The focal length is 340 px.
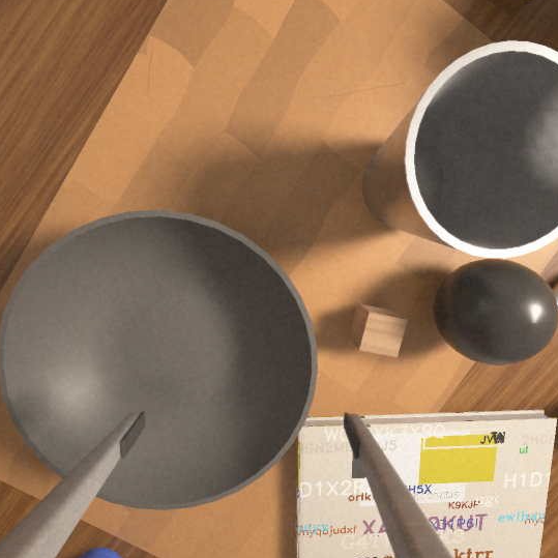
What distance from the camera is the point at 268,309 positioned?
187mm

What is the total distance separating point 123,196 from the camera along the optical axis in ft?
0.62

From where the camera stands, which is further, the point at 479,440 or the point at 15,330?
the point at 479,440

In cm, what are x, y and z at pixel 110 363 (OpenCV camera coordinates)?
(-9.9, 5.0, 19.8)

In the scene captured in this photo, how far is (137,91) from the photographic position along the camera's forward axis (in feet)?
0.60

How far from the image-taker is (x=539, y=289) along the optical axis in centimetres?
15.8

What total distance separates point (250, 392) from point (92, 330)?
9.7cm

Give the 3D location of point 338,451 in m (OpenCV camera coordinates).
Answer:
(0.036, 0.107, 0.208)

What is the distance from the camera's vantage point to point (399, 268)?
0.20 metres

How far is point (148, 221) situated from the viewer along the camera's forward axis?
0.517 ft

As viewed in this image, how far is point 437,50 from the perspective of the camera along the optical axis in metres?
0.19

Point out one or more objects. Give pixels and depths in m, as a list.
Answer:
- bowl (159,353): 0.200 m
- block (377,330): 0.186 m
- cup (481,154): 0.164 m
- ball (496,312): 0.157 m

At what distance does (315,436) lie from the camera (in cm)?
20.6

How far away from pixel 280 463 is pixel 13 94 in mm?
263

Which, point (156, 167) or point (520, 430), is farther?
point (520, 430)

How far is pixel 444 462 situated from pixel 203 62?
0.28m

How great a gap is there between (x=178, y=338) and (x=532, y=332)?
0.18 meters

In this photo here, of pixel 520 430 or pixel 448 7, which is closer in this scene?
pixel 448 7
